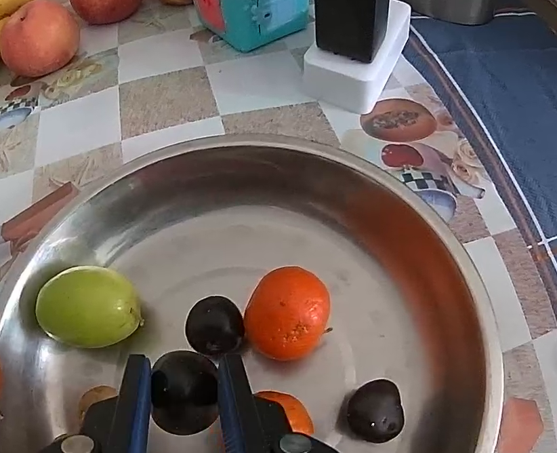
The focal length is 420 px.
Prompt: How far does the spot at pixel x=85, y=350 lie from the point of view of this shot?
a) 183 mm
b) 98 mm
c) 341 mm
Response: a

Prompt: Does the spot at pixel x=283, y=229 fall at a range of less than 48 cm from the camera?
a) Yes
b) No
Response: a

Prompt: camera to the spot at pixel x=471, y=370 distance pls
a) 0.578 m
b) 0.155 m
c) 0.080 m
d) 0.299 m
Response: b

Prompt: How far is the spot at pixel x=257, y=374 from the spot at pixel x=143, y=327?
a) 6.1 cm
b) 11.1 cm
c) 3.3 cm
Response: a

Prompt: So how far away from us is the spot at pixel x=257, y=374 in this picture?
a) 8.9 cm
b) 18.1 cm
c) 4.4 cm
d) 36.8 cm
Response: b

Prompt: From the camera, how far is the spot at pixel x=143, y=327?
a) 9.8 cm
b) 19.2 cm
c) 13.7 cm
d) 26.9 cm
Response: b

